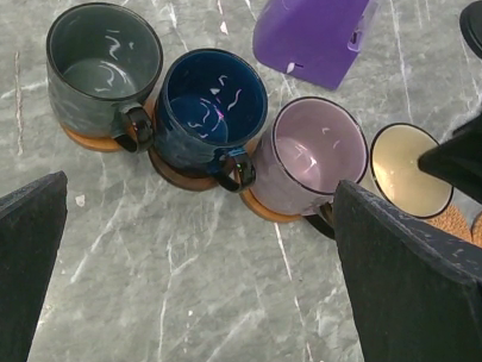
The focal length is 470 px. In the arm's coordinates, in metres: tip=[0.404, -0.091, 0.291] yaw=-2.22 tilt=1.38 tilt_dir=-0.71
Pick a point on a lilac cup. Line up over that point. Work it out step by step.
Lilac cup: at (312, 148)
Spot straight below the gripper: (108, 304)
Error right in the image ≈ 0.172 m
Error up in the image ≈ 0.148 m
Image right, in the arm's axes = (cos(yaw), sin(yaw)) = (cos(-2.22), sin(-2.22)) = (-0.605, -0.797)
Image up, in the arm's axes = (-sin(yaw), cos(yaw)) = (0.797, -0.605)
Move = error right × image right + error up × image up = 0.172 × (-0.605, -0.797) + 0.148 × (0.797, -0.605) = (0.014, -0.227) m
Goal = tip + move = (0.404, -0.091) + (0.014, -0.227) = (0.418, -0.318) m
Distance to move = √(0.014² + (-0.227)²) = 0.227 m
Lined up before moving (within 0.02 m)? 0.227 ≥ 0.02, so no
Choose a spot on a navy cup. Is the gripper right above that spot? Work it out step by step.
Navy cup: at (212, 97)
Spot straight below the gripper: (108, 304)
Error right in the image ≈ 0.068 m
Error up in the image ≈ 0.182 m
Image right, in the arm's axes = (cos(yaw), sin(yaw)) = (cos(-2.22), sin(-2.22)) = (-0.605, -0.797)
Image up, in the arm's axes = (-sin(yaw), cos(yaw)) = (0.797, -0.605)
Move = error right × image right + error up × image up = 0.068 × (-0.605, -0.797) + 0.182 × (0.797, -0.605) = (0.104, -0.164) m
Goal = tip + move = (0.404, -0.091) + (0.104, -0.164) = (0.508, -0.255) m
Distance to move = √(0.104² + (-0.164)²) = 0.194 m
Lined up (within 0.02 m)? 0.194 ≥ 0.02, so no
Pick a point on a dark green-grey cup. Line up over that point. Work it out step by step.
Dark green-grey cup: at (104, 49)
Spot straight below the gripper: (108, 304)
Error right in the image ≈ -0.036 m
Error up in the image ≈ 0.208 m
Image right, in the arm's axes = (cos(yaw), sin(yaw)) = (cos(-2.22), sin(-2.22)) = (-0.605, -0.797)
Image up, in the arm's axes = (-sin(yaw), cos(yaw)) = (0.797, -0.605)
Move = error right × image right + error up × image up = -0.036 × (-0.605, -0.797) + 0.208 × (0.797, -0.605) = (0.188, -0.097) m
Goal = tip + move = (0.404, -0.091) + (0.188, -0.097) = (0.592, -0.188) m
Distance to move = √(0.188² + (-0.097)²) = 0.212 m
Lined up before moving (within 0.02 m)? 0.212 ≥ 0.02, so no
